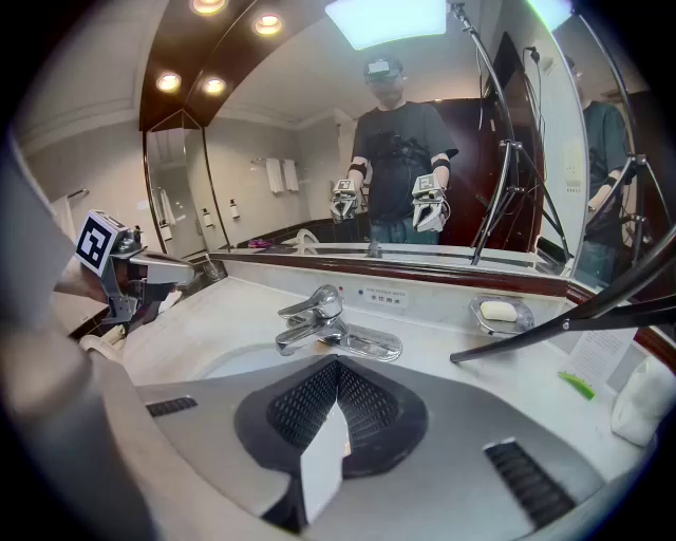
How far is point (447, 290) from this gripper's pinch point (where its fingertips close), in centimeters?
25.0

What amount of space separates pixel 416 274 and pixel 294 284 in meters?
0.35

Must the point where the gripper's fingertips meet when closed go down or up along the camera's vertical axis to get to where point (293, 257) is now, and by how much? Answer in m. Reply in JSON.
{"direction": "up", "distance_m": 0.098}

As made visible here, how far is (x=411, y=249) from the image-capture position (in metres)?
0.68

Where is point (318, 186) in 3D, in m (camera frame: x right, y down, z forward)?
(-0.252, -1.064, 1.806)

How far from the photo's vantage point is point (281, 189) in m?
1.54

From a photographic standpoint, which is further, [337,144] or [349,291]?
[337,144]

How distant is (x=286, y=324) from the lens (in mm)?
377

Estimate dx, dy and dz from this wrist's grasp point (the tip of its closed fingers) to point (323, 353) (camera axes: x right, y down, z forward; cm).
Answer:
(-2.2, 10.0, 17.9)

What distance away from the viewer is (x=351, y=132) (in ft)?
5.15

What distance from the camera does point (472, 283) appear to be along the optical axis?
22.5cm

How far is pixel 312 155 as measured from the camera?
166.3 cm

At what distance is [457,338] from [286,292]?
1.601ft

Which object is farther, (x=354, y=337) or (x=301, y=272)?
(x=301, y=272)

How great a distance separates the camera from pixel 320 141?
5.095ft

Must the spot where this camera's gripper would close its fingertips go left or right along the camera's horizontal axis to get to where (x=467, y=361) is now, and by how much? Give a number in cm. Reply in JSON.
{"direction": "right", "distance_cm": 22.2}

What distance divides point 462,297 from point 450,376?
136 millimetres

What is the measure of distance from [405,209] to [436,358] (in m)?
0.73

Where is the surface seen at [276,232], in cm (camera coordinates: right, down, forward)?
(-68.4, -44.0, 164.5)

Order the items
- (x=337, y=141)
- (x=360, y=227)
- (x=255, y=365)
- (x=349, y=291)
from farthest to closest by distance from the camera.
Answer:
1. (x=360, y=227)
2. (x=337, y=141)
3. (x=349, y=291)
4. (x=255, y=365)

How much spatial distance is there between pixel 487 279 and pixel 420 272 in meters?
0.12

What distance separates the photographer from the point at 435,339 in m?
0.26

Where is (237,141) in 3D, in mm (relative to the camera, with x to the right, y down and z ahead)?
(-960, -1247, 1092)

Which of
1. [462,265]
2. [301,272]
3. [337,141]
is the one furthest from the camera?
[337,141]

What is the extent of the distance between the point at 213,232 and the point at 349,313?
54.99 inches

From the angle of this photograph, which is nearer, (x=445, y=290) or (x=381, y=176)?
(x=445, y=290)

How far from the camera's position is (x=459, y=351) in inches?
8.90
